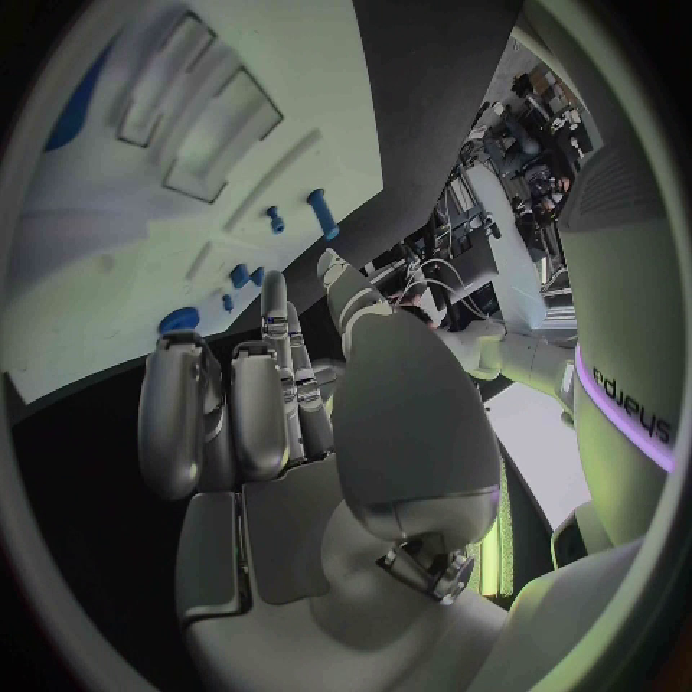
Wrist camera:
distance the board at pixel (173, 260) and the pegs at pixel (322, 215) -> Around 0.151 m, point to point.
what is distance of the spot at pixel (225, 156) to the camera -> About 0.083 m from the camera.
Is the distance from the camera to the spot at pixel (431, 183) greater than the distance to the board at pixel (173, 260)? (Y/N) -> Y
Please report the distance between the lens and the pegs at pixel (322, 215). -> Close to 0.181 m.
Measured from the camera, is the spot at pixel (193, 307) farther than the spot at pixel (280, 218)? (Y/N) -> Y
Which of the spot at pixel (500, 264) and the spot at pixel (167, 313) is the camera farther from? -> Farther: the spot at pixel (500, 264)
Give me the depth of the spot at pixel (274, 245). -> Depth: 0.233 m.
